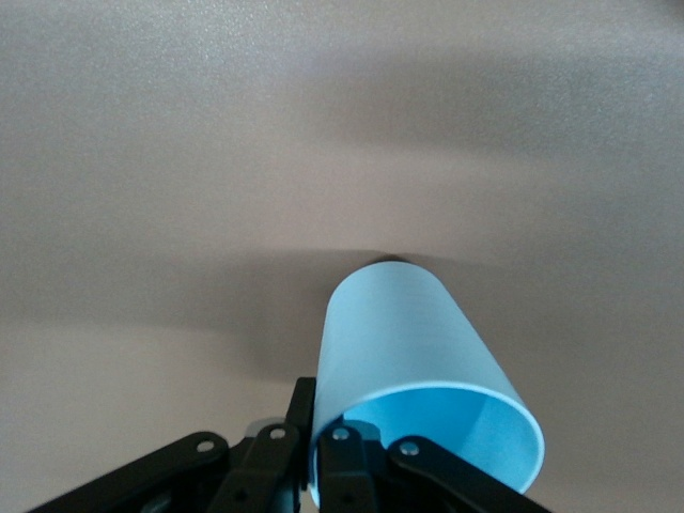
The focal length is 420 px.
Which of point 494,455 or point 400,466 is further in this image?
point 494,455

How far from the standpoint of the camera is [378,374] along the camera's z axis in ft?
0.386

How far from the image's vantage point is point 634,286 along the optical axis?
19.4 cm

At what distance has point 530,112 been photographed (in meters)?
0.163

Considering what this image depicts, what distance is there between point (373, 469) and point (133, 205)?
0.153m

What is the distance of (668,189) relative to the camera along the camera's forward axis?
0.569 feet

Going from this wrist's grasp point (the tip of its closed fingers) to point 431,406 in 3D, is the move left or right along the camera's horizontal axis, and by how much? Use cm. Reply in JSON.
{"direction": "right", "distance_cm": 4.8}

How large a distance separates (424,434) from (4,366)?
235mm

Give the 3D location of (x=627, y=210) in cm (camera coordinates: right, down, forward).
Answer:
(12.3, -2.2, 17.8)

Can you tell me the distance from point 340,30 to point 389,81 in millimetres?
26

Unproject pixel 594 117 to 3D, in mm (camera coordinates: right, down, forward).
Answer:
(99, -57, 163)

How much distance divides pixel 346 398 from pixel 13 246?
7.37 inches

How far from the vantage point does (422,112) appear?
0.165 meters

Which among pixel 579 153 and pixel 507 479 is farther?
pixel 579 153

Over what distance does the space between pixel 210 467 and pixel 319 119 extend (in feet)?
0.424

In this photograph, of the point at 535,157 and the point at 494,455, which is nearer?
the point at 494,455

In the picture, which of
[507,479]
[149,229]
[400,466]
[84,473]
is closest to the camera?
[400,466]

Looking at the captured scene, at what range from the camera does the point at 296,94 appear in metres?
0.164

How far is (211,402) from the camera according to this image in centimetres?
23.8

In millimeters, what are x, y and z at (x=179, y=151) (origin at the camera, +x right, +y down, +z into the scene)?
(-71, -47, 176)

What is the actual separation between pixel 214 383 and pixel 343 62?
0.582 ft

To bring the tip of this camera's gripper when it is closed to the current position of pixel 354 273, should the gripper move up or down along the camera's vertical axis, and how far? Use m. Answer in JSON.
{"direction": "up", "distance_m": 0.057}

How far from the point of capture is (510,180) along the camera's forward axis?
17.5 cm

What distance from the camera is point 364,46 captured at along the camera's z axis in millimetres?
156

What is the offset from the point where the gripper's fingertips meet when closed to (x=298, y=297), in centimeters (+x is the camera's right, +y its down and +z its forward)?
(-1.3, -4.4, 4.0)

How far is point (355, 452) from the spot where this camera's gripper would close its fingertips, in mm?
58

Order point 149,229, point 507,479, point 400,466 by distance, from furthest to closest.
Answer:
1. point 149,229
2. point 507,479
3. point 400,466
